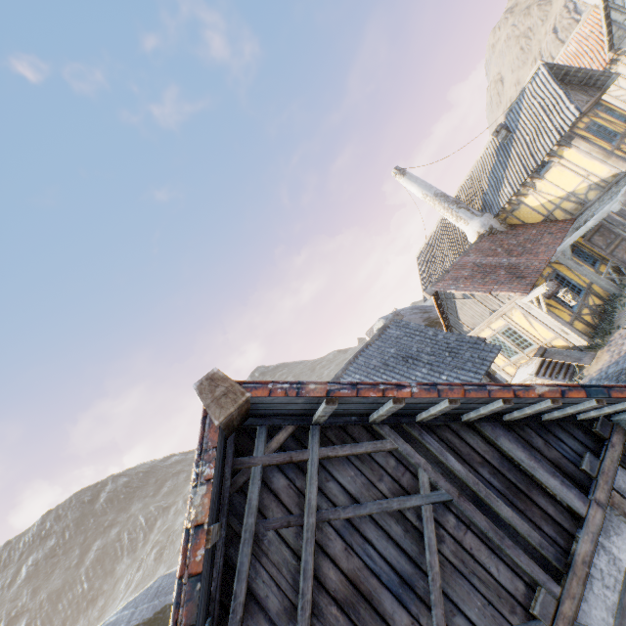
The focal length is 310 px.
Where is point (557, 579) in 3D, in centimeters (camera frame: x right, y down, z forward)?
(192, 209, 246)

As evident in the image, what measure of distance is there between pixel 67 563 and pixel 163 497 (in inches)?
814

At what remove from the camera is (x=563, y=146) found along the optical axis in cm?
1346

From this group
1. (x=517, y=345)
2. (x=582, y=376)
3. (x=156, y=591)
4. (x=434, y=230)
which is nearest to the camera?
(x=582, y=376)

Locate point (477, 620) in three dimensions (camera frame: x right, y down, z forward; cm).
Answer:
(119, 222, 225)

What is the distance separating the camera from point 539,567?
96.3 inches

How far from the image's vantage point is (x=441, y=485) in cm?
265

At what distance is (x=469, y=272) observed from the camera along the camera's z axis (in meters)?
14.4

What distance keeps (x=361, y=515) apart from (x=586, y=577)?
1819mm

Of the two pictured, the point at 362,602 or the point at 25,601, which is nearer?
the point at 362,602

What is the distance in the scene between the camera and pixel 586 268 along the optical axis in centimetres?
1317

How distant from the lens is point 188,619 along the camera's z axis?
1.56 metres

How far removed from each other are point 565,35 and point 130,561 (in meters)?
145

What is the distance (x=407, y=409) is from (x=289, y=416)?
3.34 feet

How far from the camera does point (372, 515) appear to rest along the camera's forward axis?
2.49m

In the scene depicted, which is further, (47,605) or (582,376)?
(47,605)

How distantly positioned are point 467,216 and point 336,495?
1821 centimetres

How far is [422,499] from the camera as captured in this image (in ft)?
8.45

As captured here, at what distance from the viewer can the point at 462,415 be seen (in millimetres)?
2963

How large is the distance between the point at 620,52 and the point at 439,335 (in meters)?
22.8

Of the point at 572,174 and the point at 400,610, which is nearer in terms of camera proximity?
the point at 400,610

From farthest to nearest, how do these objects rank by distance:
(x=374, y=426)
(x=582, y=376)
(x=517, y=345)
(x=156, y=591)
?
(x=156, y=591) → (x=517, y=345) → (x=582, y=376) → (x=374, y=426)

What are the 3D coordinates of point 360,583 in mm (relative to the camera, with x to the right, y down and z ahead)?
(342, 1953, 2260)
